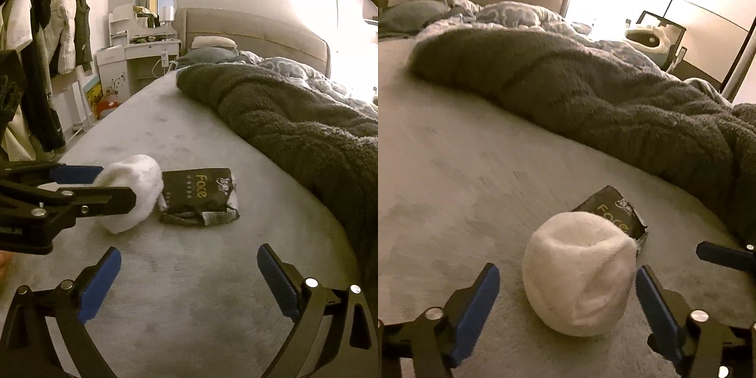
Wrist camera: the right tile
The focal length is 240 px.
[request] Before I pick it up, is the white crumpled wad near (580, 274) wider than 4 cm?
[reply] yes
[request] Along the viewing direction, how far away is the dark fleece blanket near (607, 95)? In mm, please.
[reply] approx. 315 mm
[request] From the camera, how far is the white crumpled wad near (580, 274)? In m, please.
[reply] approx. 0.105 m
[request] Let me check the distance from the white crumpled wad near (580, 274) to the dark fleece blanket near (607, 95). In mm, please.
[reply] approx. 291 mm
